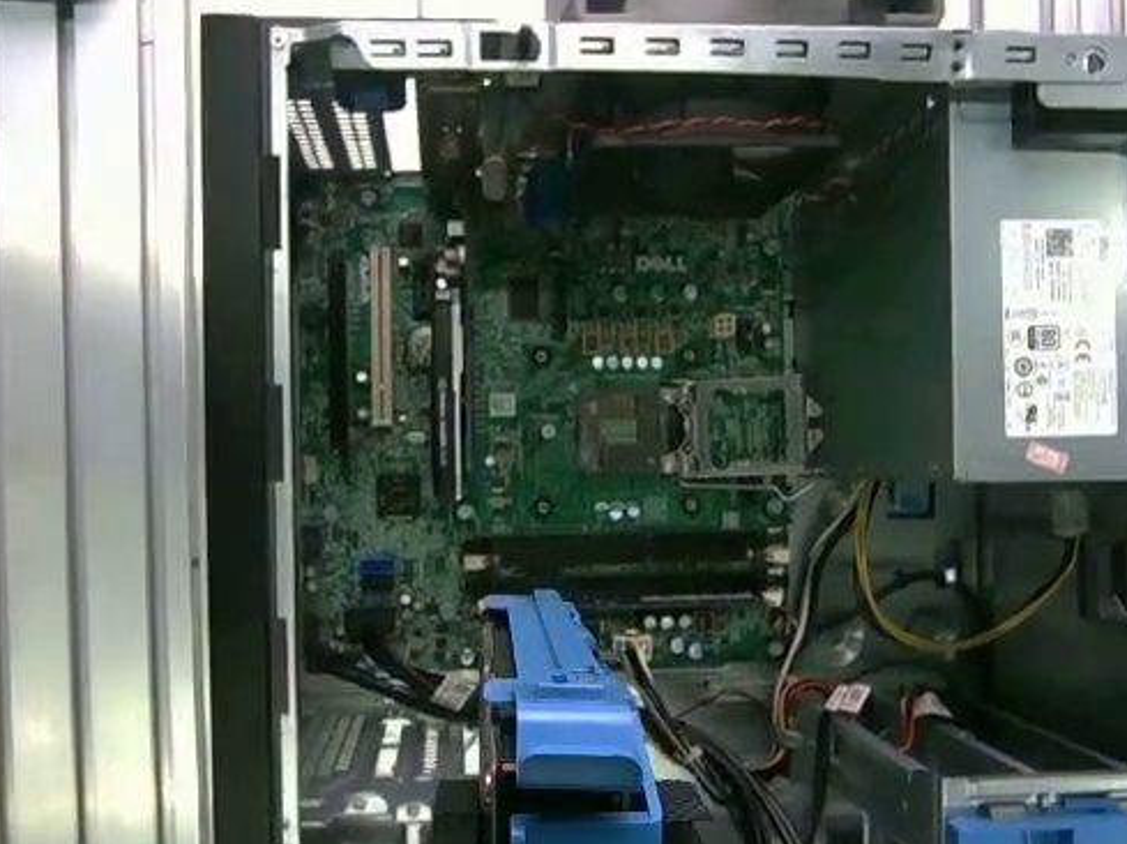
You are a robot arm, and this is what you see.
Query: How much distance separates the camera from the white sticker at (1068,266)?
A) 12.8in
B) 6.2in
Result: A
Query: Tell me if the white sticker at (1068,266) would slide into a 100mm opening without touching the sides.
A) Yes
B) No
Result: A
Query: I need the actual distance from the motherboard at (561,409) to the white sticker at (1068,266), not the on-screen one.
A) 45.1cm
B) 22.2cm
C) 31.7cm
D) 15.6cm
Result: B
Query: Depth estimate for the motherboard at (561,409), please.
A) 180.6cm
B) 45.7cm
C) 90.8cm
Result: B
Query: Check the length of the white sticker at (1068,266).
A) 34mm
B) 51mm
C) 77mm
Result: C
